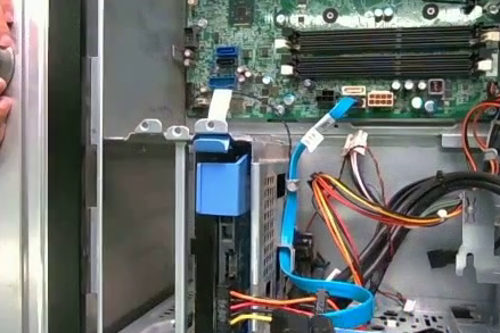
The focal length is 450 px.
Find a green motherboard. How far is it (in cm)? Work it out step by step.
Pixel: (298, 26)
Edge pixels: (188, 1), (489, 1)
Span in the image = 489 − 188 = 301 px
Physical span ≈ 23.0 cm
Distance from the camera = focal length × physical span / span in the image = 450 × 23.0 / 301 = 34.4 cm
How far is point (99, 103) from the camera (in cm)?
22.6
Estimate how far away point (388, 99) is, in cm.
33.0
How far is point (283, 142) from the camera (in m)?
0.360
